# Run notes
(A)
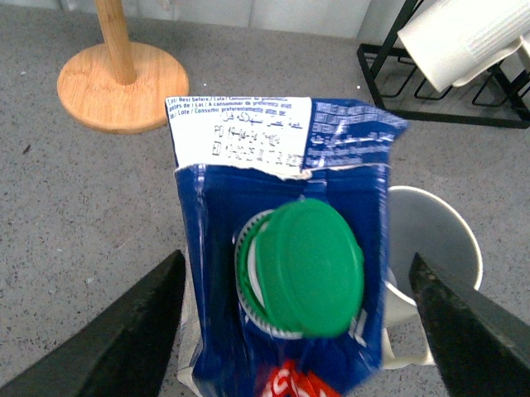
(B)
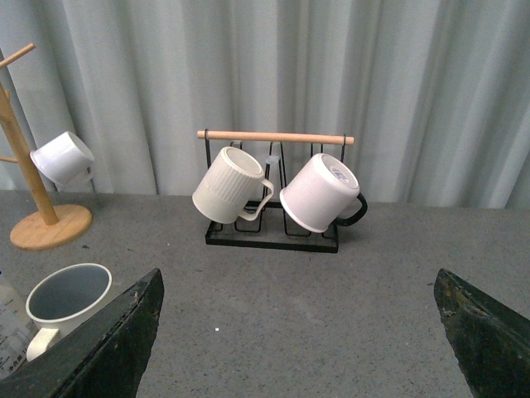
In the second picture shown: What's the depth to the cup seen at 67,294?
0.376 m

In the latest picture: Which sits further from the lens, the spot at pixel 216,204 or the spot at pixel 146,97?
the spot at pixel 146,97

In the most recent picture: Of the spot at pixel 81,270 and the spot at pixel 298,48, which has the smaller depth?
the spot at pixel 81,270

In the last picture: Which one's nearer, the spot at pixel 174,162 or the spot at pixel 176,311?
the spot at pixel 176,311

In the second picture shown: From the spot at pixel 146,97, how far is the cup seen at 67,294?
0.395 m

